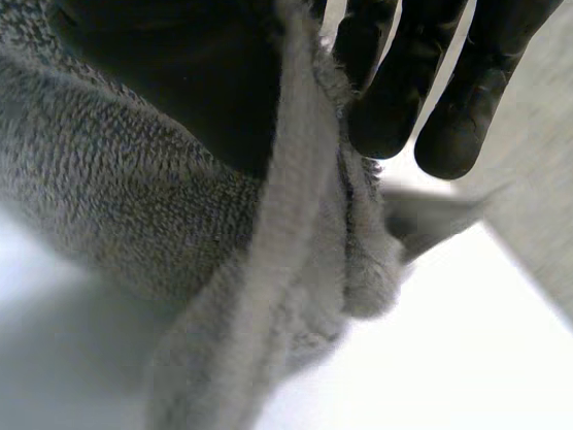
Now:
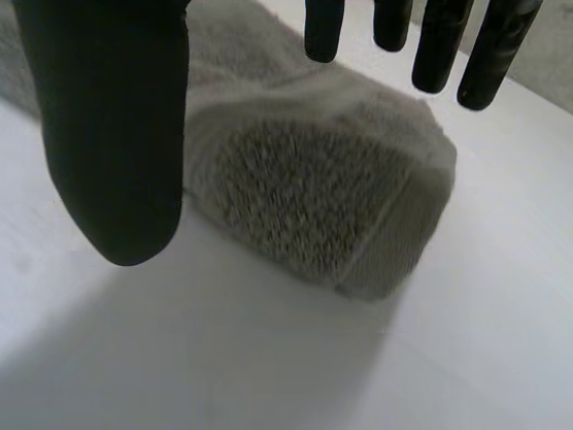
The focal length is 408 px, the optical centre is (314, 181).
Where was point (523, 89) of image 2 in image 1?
[541, 297]
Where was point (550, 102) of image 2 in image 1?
[566, 321]
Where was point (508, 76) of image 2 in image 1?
[530, 276]
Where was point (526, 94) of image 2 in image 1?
[543, 305]
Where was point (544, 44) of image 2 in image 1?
out of view
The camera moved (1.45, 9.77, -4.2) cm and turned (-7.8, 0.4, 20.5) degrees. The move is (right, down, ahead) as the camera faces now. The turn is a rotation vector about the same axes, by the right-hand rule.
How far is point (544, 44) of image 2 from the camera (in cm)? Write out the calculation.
Same point in image 1: out of view, so can't triangulate
Estimated depth ≈ 54.9 cm
